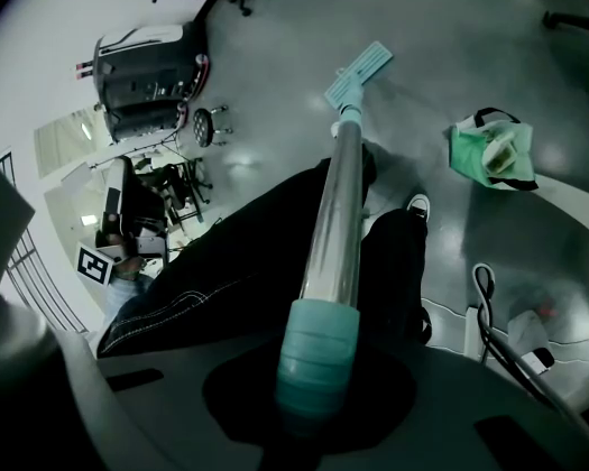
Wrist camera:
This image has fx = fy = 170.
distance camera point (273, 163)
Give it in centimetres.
Maybe 118.4 centimetres.
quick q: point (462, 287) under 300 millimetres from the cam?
no
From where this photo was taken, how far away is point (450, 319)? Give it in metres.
0.684 metres or so.
